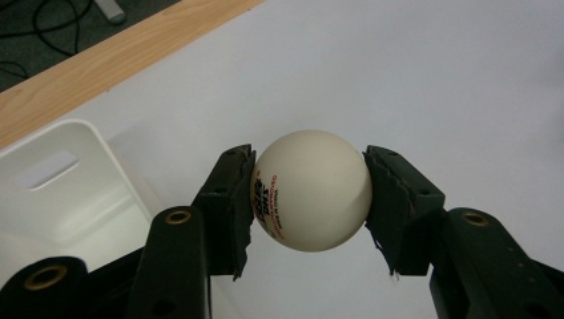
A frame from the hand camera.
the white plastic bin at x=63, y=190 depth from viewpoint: 23.4 centimetres
